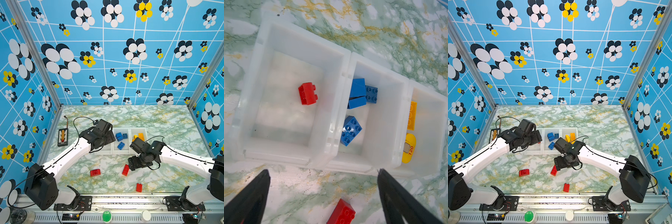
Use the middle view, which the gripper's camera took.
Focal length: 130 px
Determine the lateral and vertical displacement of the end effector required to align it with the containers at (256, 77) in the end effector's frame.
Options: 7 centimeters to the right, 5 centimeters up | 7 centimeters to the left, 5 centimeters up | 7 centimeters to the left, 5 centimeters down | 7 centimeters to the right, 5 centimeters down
7 centimeters to the left, 5 centimeters up
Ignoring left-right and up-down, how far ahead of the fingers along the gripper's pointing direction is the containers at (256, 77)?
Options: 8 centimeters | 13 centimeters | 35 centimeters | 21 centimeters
8 centimeters
